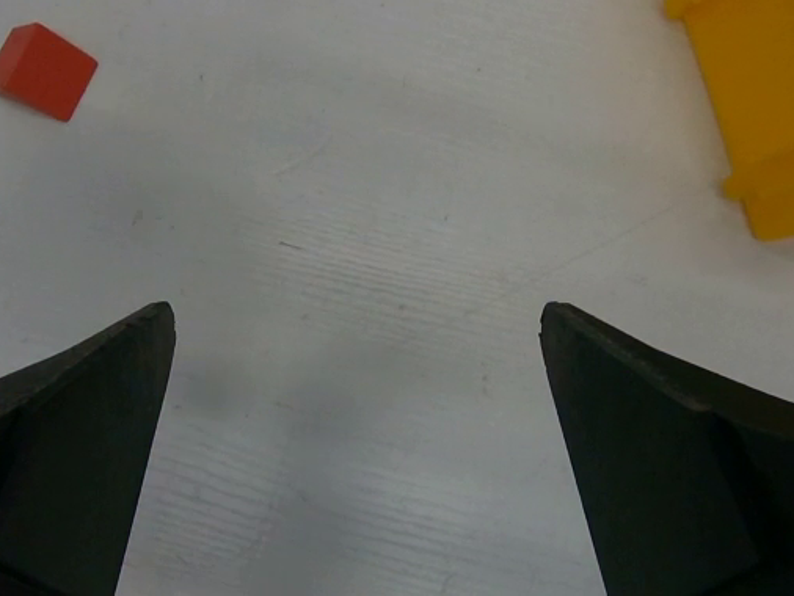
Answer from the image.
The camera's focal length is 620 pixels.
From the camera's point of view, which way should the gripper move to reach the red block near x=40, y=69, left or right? Left
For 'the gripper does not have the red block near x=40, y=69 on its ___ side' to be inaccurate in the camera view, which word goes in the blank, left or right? Left
